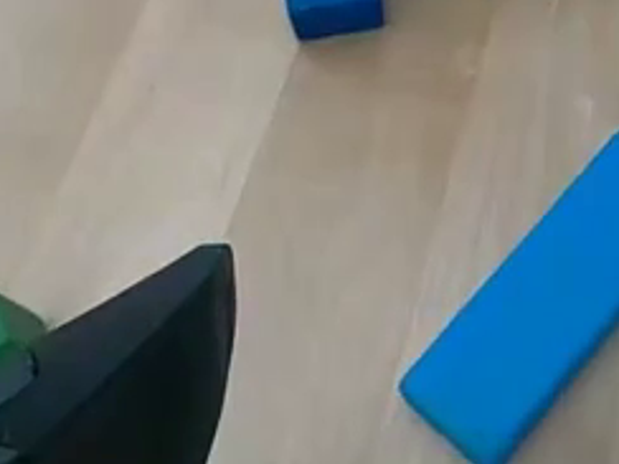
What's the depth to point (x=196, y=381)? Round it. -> 9 centimeters
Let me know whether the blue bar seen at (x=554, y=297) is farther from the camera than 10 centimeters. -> Yes
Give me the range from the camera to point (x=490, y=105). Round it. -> 20 centimeters
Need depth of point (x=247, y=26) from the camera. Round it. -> 22 centimeters
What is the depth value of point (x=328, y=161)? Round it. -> 20 centimeters
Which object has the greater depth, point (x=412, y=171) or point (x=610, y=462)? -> Point (x=412, y=171)
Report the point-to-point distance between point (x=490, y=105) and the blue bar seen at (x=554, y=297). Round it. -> 6 centimeters
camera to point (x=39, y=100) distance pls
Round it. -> 22 centimeters
